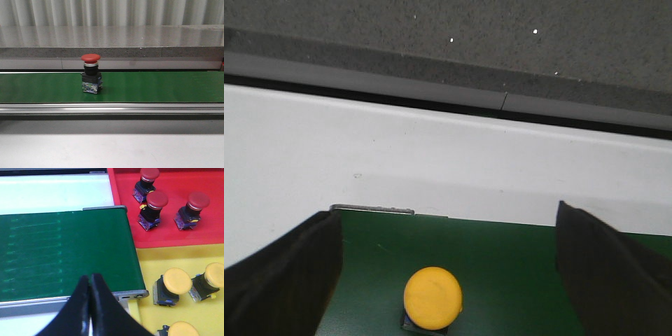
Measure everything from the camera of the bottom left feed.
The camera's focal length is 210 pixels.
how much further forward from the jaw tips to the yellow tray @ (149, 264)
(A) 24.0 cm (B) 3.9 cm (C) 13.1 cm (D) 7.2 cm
A

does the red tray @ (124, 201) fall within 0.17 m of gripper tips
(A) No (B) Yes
A

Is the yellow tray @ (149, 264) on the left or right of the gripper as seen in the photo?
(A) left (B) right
B

